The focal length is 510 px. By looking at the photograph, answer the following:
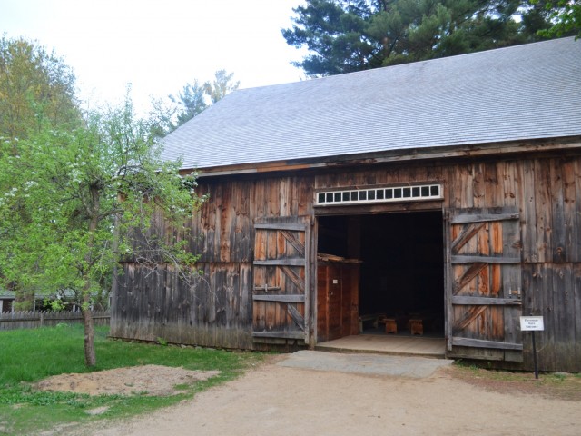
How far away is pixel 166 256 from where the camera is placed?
10.6 m

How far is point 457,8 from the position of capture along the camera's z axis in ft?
75.5

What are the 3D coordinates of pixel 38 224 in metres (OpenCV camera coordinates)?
(-4.06, 0.11, 8.28)

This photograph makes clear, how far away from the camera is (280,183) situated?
38.2 feet

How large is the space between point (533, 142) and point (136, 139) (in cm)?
698

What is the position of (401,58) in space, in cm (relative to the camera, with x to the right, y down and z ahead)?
(506, -724, 2333)

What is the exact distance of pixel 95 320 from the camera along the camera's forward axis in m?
19.5

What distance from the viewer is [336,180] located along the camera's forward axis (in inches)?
436

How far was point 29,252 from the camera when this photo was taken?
857cm

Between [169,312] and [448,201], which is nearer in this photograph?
[448,201]

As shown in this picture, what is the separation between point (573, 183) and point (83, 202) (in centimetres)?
864

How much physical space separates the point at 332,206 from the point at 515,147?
3776 millimetres

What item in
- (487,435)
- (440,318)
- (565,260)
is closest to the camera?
(487,435)

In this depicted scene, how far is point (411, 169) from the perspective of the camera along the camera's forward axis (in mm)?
10382

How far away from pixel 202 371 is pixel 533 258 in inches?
248

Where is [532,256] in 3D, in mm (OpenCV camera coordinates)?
(4359, 695, 9235)

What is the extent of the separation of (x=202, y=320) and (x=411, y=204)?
5.59m

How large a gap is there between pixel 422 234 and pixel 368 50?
37.5 ft

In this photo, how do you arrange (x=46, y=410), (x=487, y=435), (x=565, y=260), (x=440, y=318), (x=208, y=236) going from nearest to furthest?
(x=487, y=435)
(x=46, y=410)
(x=565, y=260)
(x=208, y=236)
(x=440, y=318)

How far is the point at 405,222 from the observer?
18.6 meters

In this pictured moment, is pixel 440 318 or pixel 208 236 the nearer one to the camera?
pixel 208 236

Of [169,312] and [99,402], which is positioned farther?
[169,312]

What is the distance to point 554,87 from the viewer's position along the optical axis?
11378 mm
